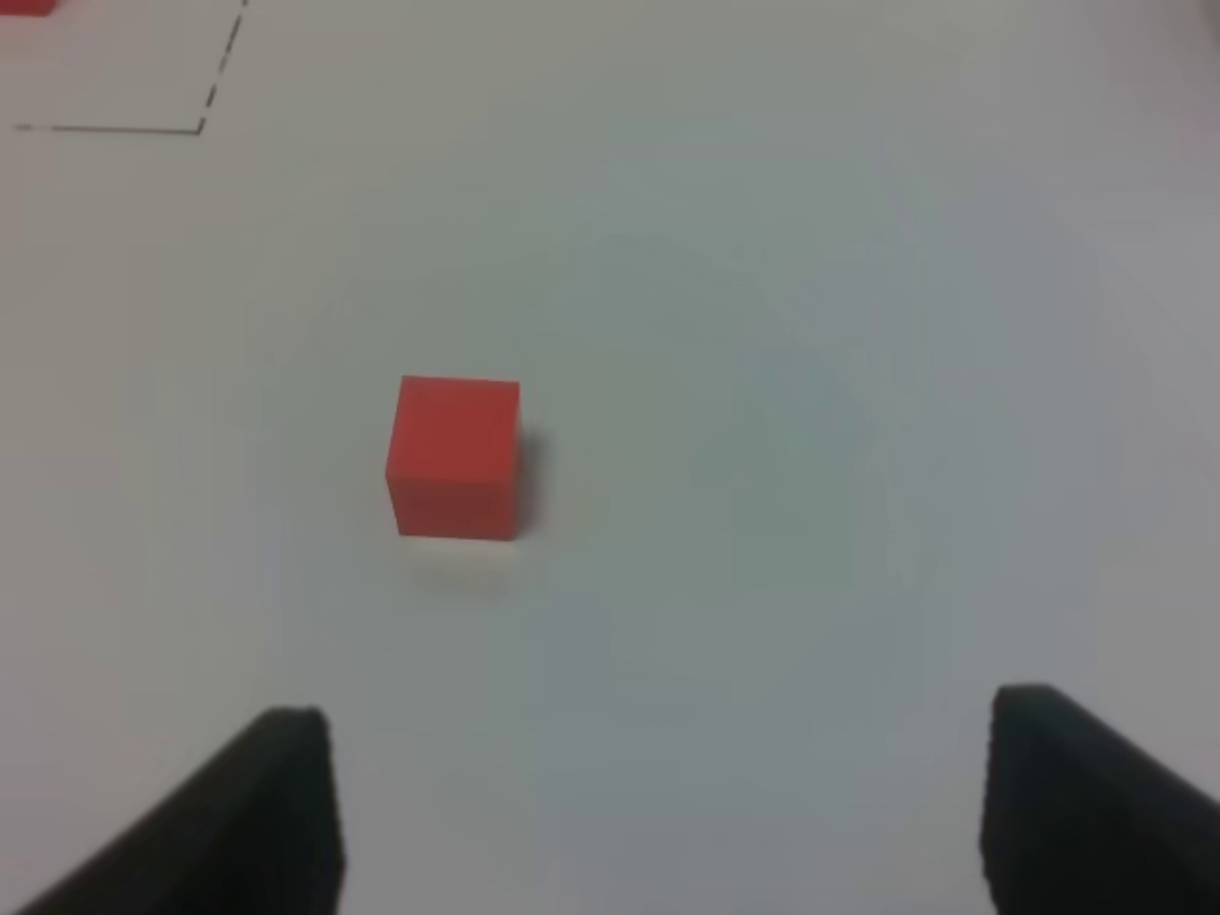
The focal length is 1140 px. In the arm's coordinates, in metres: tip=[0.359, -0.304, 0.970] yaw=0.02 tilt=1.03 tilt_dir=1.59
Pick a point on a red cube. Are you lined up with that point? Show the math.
Red cube: pixel (454, 460)
Spot straight below the gripper: below the picture
Gap right in the picture: about -0.052 m
Gap up in the picture: about 0.179 m
Picture right, in the arm's axes = (cos(yaw), sin(yaw)) = (cos(0.02), sin(0.02)) = (1.000, 0.020)
Picture up, in the arm's axes = (-sin(yaw), cos(yaw)) = (-0.020, 1.000)
Move = gap right * picture right + gap up * picture up = -0.052 * (1.000, 0.020) + 0.179 * (-0.020, 1.000) = (-0.056, 0.178) m
Target = tip + move = (0.359, -0.304) + (-0.056, 0.178) = (0.303, -0.126) m
Length of the move = sqrt((-0.056)^2 + 0.178^2) = 0.187 m
Lined up (within 0.02 m)? 0.187 >= 0.02, so no
